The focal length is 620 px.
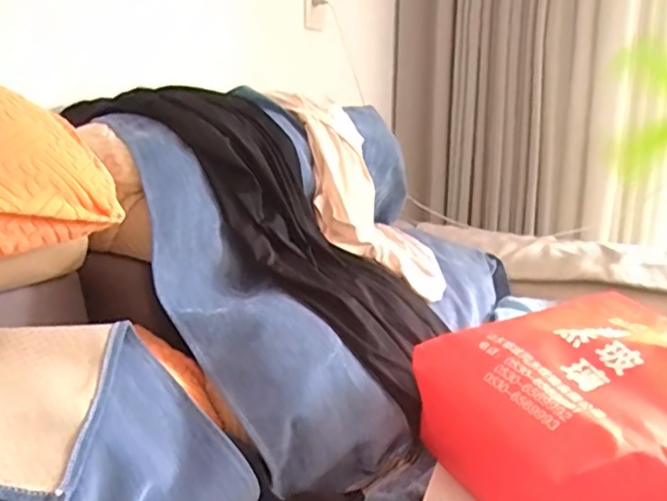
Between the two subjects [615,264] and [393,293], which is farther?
[615,264]

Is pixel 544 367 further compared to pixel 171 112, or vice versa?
pixel 171 112

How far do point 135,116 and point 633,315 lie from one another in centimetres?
78.3

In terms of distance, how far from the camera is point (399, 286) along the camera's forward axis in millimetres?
1079

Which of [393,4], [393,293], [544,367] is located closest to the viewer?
[544,367]

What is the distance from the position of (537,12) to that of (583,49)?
18.1cm

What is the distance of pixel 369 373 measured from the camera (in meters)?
0.85

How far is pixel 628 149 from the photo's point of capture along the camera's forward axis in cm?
178.3

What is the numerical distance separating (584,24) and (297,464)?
5.394ft

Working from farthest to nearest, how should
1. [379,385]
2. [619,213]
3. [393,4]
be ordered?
[393,4] > [619,213] > [379,385]

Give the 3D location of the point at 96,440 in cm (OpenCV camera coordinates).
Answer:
(-23.6, 18.9, 61.8)

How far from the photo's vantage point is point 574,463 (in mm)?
594

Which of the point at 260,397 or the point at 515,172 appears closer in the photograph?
the point at 260,397

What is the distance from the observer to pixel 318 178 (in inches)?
45.37

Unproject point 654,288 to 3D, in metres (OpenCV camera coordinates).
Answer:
(0.654, 0.077, 1.266)

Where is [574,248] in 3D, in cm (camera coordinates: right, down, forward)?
(56.8, -0.5, 146.5)

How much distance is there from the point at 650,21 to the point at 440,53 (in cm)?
62.4

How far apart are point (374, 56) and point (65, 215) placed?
1461mm

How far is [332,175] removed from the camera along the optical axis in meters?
1.15

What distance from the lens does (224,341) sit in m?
0.81

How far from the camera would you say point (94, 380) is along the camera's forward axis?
2.214 ft

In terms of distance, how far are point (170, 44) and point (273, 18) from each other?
35.9 centimetres

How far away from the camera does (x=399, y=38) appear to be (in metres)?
2.09
